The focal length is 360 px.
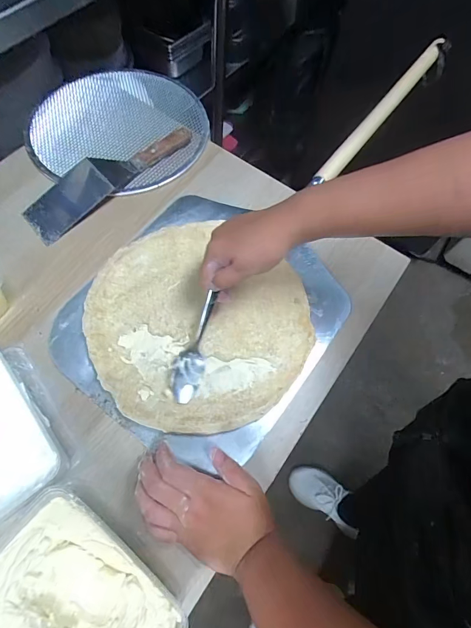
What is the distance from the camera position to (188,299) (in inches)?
18.53

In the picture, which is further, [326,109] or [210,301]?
[326,109]

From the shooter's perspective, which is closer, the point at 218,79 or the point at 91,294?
the point at 91,294

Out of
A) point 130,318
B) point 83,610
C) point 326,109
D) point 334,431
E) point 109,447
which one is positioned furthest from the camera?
point 326,109

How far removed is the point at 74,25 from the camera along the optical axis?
0.73m

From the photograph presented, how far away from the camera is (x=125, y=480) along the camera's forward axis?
1.303ft

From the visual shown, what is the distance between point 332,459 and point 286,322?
79.6 cm

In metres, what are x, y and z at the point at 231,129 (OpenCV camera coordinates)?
(-0.014, -0.652, 1.277)

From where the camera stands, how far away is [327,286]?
1.623 ft

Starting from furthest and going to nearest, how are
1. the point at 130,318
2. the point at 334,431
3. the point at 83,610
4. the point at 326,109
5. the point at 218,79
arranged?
the point at 326,109, the point at 334,431, the point at 218,79, the point at 130,318, the point at 83,610

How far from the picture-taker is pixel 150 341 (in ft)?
1.46

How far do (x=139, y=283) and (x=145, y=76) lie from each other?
0.42 m

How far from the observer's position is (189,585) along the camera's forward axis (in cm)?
35.7

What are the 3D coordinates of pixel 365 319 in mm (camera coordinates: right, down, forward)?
(175, 7, 487)

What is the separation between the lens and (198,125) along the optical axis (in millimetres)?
615

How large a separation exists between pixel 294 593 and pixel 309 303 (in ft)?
1.02

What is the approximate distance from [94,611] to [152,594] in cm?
5.9

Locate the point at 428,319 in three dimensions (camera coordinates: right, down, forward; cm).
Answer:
(68.7, 2.1, 128.6)

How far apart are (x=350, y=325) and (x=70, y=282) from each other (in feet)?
1.25

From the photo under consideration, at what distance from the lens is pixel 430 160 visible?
0.31 m

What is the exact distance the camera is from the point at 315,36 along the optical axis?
0.99 m

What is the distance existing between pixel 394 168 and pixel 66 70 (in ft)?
2.62
